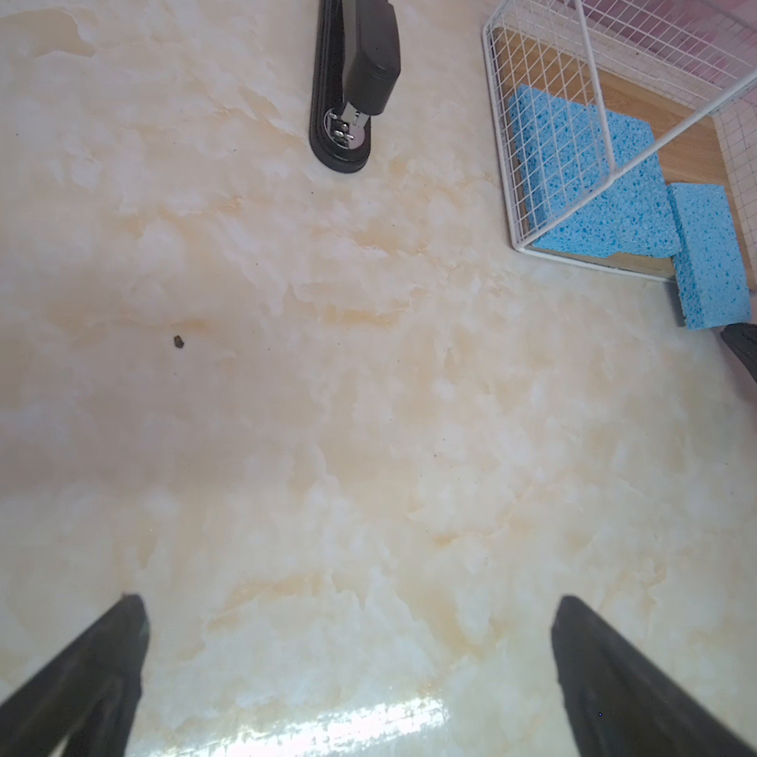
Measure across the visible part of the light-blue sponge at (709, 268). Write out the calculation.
Real size: about 12.6 cm
Edges: (695, 184), (719, 325)
Size in pixels = sqrt((719 - 695)^2 + (325 - 184)^2) = 143 px
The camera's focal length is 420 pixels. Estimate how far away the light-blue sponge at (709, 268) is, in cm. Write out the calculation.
Depth = focal length * real size / size in pixels = 420 * 12.6 / 143 = 37.0 cm
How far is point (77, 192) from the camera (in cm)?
21.8
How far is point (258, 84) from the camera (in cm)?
27.2
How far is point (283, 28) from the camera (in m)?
0.289
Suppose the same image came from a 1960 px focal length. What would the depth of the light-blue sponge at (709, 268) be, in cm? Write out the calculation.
Depth = focal length * real size / size in pixels = 1960 * 12.6 / 143 = 172.7 cm
